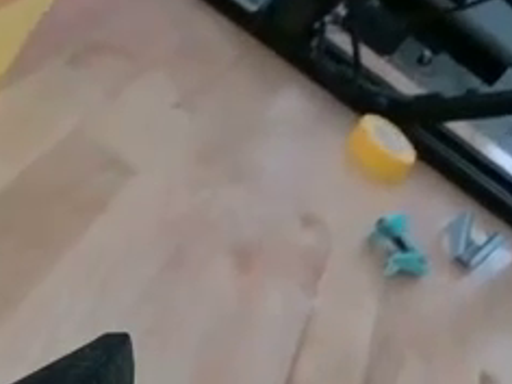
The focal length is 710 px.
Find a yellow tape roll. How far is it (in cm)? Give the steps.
Pixel: (380, 148)
Opposite edges: (358, 127), (407, 176)
Span in the image = sqrt((407 - 358)**2 + (176 - 127)**2) = 69 px
Physical span ~ 6.2 cm
Depth = focal length * physical span / span in the image = 710 * 6.2 / 69 = 63.8 cm
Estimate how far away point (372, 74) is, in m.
0.73
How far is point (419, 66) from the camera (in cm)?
100.2
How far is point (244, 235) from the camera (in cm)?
46.3
